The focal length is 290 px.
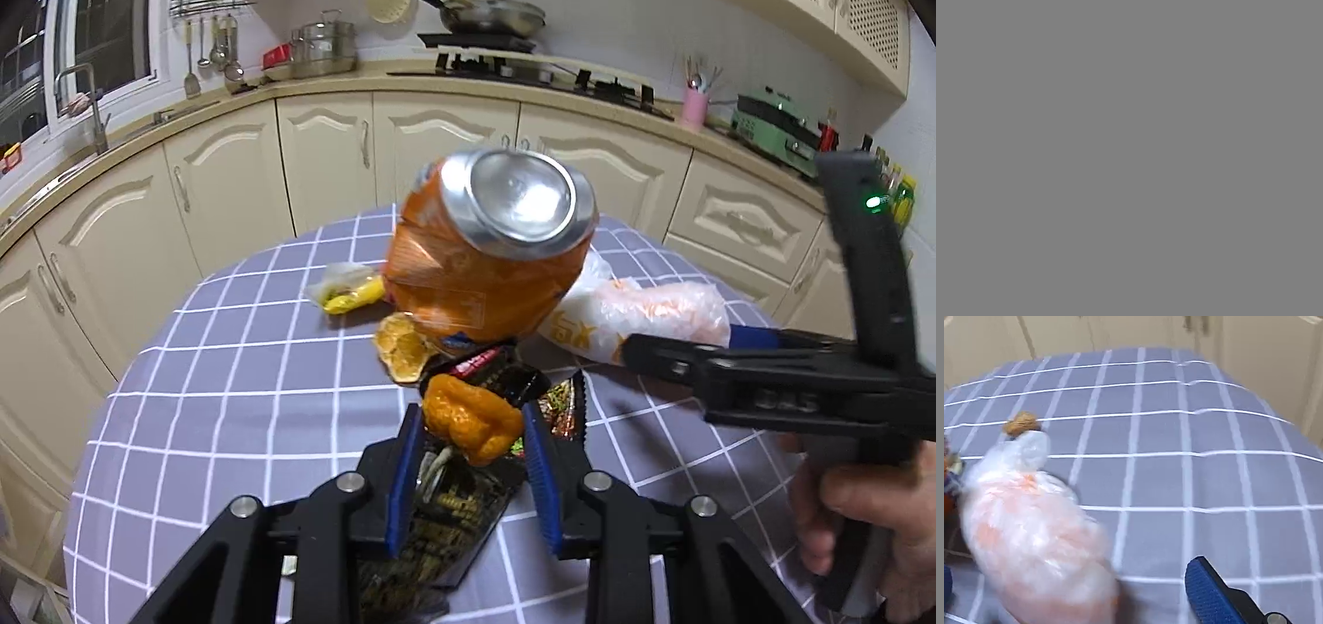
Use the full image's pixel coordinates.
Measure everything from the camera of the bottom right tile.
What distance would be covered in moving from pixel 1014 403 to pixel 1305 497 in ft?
0.762

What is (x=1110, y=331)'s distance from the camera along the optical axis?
0.893m

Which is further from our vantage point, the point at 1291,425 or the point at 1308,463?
the point at 1291,425

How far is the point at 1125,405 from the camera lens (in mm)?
212

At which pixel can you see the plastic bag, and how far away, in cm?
(1038,547), 8.0 cm

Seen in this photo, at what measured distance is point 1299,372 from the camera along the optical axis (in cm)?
60.5

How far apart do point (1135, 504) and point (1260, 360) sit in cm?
66.8

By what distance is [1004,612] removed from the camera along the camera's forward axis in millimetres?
119

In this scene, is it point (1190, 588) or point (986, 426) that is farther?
point (986, 426)

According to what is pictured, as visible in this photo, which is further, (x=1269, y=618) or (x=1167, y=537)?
(x=1167, y=537)

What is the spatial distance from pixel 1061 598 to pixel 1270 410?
192 millimetres

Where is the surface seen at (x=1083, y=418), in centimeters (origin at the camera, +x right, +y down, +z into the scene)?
(-3.5, -3.7, 20.8)

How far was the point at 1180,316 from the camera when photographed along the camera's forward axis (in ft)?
2.327

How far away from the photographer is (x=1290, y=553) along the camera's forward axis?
0.414ft

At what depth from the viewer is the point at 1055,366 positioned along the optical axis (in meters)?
0.270

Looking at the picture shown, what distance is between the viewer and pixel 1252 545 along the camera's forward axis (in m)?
0.132

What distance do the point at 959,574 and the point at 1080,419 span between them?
13.3cm

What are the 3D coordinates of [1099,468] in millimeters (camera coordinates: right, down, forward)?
(-20, -1, 175)
